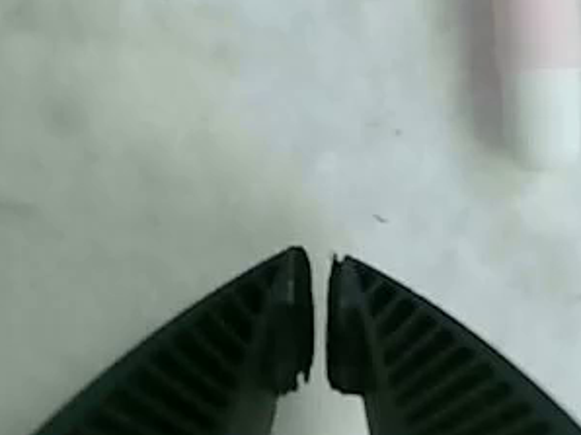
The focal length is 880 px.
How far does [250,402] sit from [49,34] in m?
0.09

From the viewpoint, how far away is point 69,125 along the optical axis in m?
0.17

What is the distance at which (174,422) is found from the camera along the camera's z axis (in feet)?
0.34

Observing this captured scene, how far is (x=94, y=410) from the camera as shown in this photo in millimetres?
105

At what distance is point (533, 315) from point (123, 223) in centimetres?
8.2

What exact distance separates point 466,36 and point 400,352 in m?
0.08

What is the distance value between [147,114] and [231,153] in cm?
1.8

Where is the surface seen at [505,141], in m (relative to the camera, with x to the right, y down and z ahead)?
(0.043, -0.015, 0.171)

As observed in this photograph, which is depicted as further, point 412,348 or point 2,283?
point 2,283

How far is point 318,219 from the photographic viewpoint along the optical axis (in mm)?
172

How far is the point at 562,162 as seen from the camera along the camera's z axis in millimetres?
167

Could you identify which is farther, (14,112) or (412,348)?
(14,112)

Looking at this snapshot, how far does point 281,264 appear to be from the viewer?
13.8cm

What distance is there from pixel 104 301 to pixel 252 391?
0.06 meters

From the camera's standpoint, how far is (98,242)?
17.2 centimetres

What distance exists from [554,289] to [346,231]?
0.04 meters

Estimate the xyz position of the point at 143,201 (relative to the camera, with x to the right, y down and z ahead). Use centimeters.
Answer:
(-2.8, -0.3, 17.2)

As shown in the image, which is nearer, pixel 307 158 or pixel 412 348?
pixel 412 348

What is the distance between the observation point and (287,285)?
13.0 cm

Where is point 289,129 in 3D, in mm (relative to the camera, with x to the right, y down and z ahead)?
(0, -17, 172)

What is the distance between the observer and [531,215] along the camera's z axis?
0.17 m
